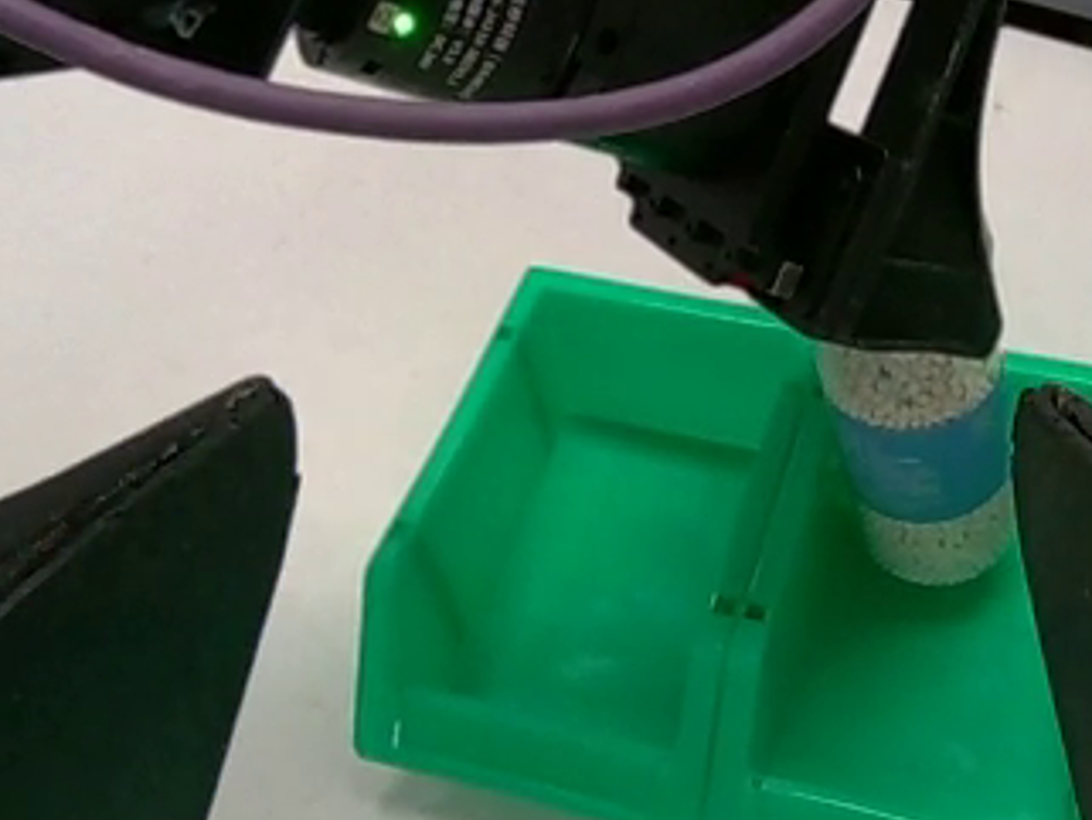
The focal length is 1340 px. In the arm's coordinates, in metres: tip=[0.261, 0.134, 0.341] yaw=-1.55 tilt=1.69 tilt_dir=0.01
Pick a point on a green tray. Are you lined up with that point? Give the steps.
Green tray: pixel (634, 620)
Spot straight below the gripper: below the picture
Error right in the picture ≈ -0.045 m
Error up in the picture ≈ 0.169 m
Picture right, in the arm's axes = (cos(yaw), sin(yaw)) = (cos(-1.55), sin(-1.55)) = (0.021, -1.000)
Picture up, in the arm's axes = (-sin(yaw), cos(yaw)) = (1.000, 0.021)
Move = error right × picture right + error up × picture up = -0.045 × (0.021, -1.000) + 0.169 × (1.000, 0.021) = (0.168, 0.049) m
New position = tip + move = (0.261, 0.134) + (0.168, 0.049) = (0.429, 0.183) m
Distance to move = √(0.168² + 0.049²) = 0.175 m
Lined up (within 0.02 m)? 0.175 ≥ 0.02, so no
